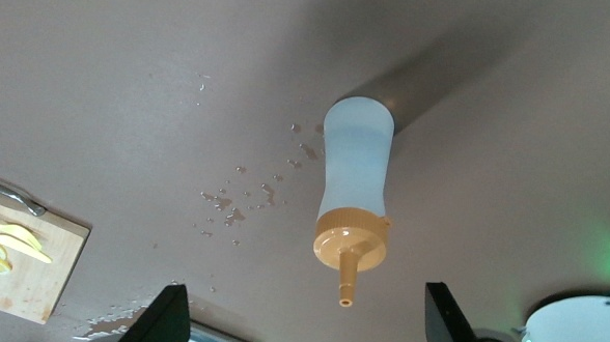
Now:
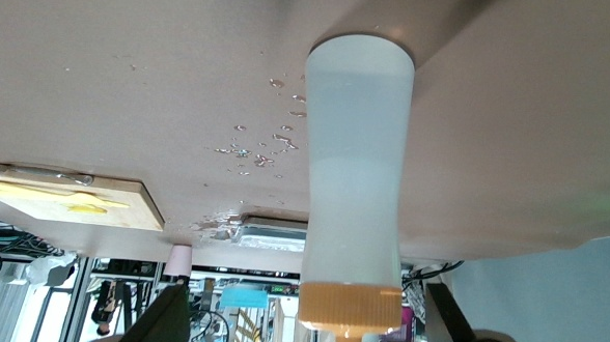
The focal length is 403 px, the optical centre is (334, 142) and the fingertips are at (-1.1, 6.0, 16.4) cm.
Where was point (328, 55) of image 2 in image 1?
[348, 107]
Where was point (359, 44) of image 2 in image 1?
[368, 104]
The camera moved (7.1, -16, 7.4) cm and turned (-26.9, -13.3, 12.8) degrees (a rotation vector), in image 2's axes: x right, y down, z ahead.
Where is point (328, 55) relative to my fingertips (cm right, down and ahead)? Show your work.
Same point in image 1: (348, 107)
Lens distortion: small
Without the rotation = (348, 107) rotated by (26.9, 13.3, -12.8) degrees = (422, -128)
Shift in y = -128 - 55 = -183 px
Pixels from centre = -128 - 142 = -270 px
Depth = (focal length · move down - pixels from centre · move ahead) / shift = (403 · (-16) - (-270) · 7.4) / (-183) = (-6448 - (-1998)) / (-183) = -4450 / (-183) = 24.3 cm
Right of the camera = (x - centre x) · depth / focal length = (328 - 334) · 24.3 / 403 = -0.4 cm
Down from the camera = (y - centre y) · depth / focal length = (55 - 142) · 24.3 / 403 = -5.2 cm
From the fingertips = (right, down, depth) - fingertips = (-0.4, -5.2, 24.3) - (-1.1, 6.0, 16.4) = (0.7, -11.2, 7.9) cm
Is that point where the fingertips would close? no
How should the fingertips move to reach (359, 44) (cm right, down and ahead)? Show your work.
Same point in image 1: (368, 104)
Lens distortion: small
Without the rotation = (368, 104) rotated by (26.9, 13.3, -12.8) degrees = (446, -141)
Shift in y = -141 - 44 = -185 px
Pixels from centre = -141 - 142 = -283 px
Depth = (focal length · move down - pixels from centre · move ahead) / shift = (403 · (-16) - (-283) · 7.4) / (-185) = (-6448 - (-2094.2)) / (-185) = -4353.8 / (-185) = 23.5 cm
Right of the camera = (x - centre x) · depth / focal length = (359 - 334) · 23.5 / 403 = 1.5 cm
Down from the camera = (y - centre y) · depth / focal length = (44 - 142) · 23.5 / 403 = -5.7 cm
From the fingertips = (right, down, depth) - fingertips = (1.5, -5.7, 23.5) - (-1.1, 6.0, 16.4) = (2.6, -11.7, 7.1) cm
Is that point where the fingertips would close? no
